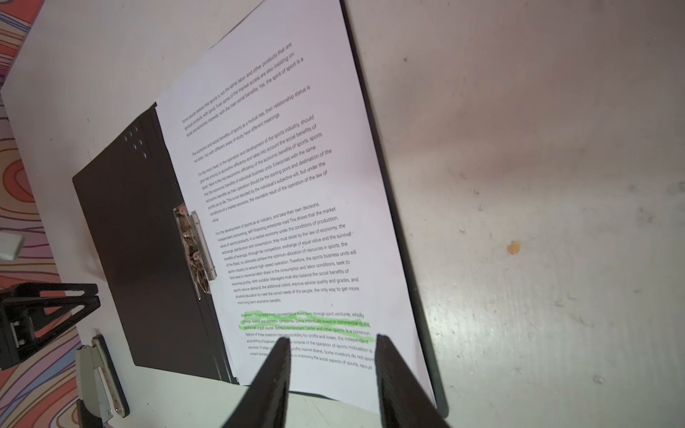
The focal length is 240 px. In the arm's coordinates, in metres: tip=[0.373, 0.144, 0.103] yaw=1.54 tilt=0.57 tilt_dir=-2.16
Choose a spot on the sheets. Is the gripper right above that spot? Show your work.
Sheets: at (289, 186)
Spot straight below the gripper: (386, 269)
Error right in the picture ~ -0.081 m
Error up in the picture ~ 0.053 m
Picture right, in the arm's axes = (cos(yaw), sin(yaw)) = (cos(1.54), sin(1.54)) = (0.031, 1.000)
Picture up, in the arm's axes = (-sin(yaw), cos(yaw)) = (-1.000, 0.031)
Move = error right * picture right + error up * picture up = -0.081 * (0.031, 1.000) + 0.053 * (-1.000, 0.031) = (-0.056, -0.079) m
New position = tip + move = (0.373, 0.144) + (-0.056, -0.079) = (0.317, 0.065) m
Length of the move = sqrt((-0.056)**2 + (-0.079)**2) = 0.097 m
Lined up (within 0.02 m)? 0.097 >= 0.02, so no
